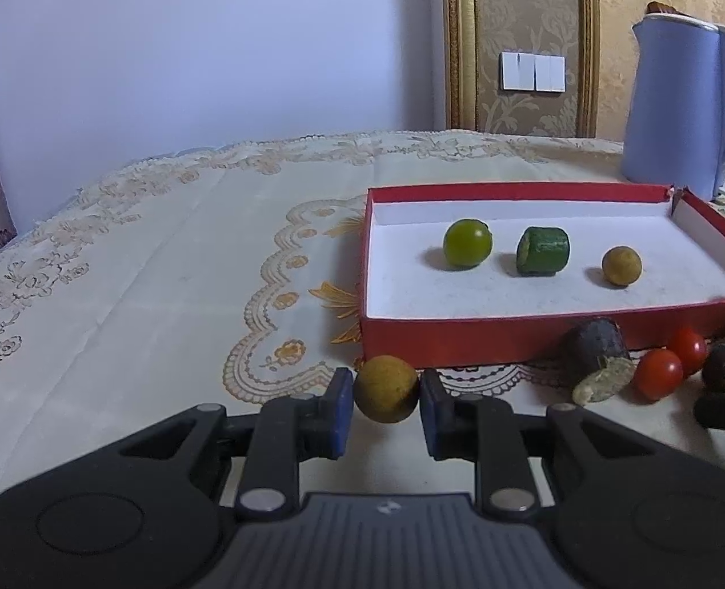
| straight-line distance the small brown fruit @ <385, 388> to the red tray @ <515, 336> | 9.3 centimetres. |
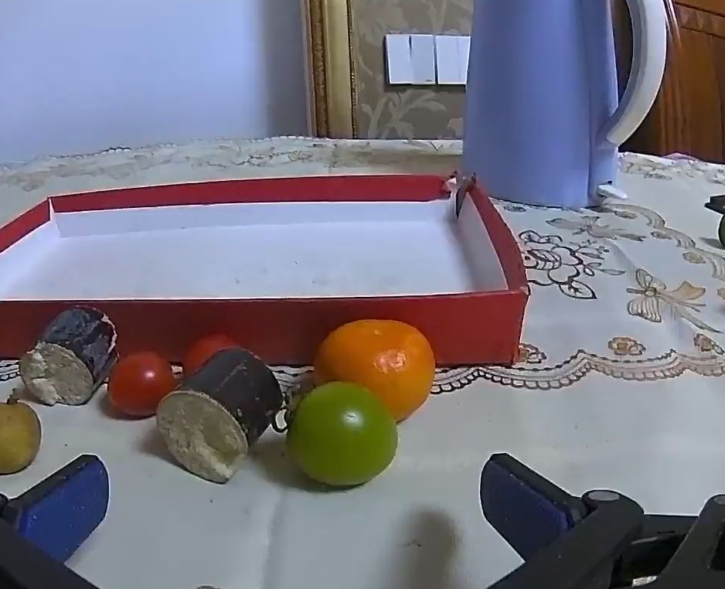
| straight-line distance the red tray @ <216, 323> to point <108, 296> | 11.6 centimetres. |
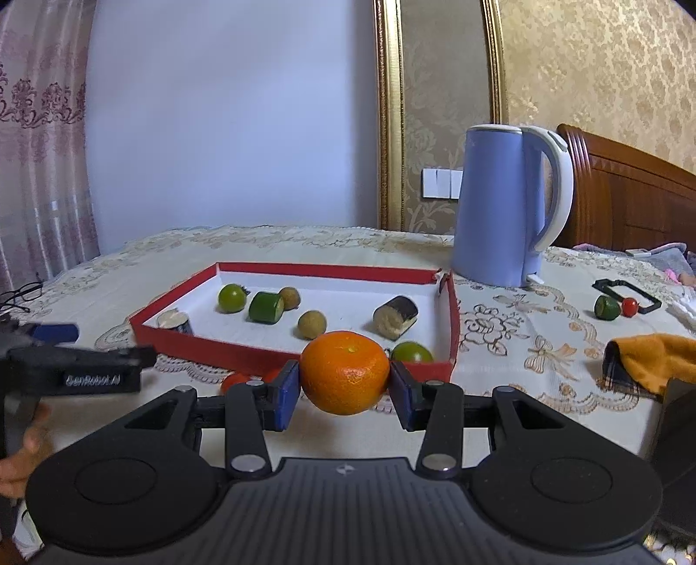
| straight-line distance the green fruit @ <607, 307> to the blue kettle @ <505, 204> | 19.7 centimetres. |
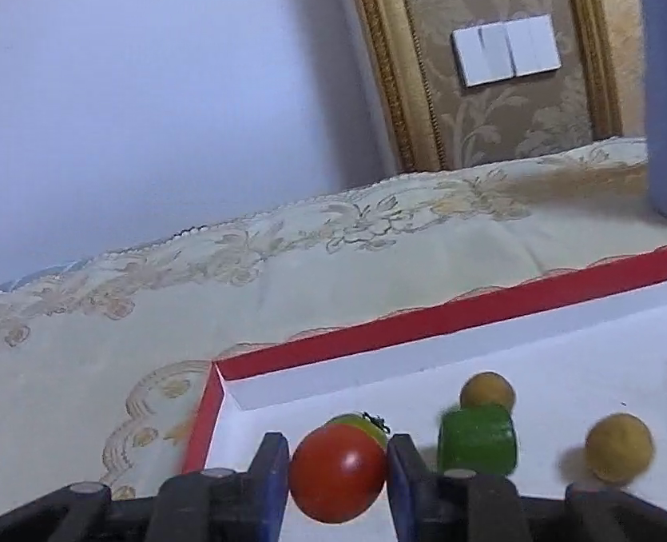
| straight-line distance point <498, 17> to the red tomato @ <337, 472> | 87.5 centimetres. |
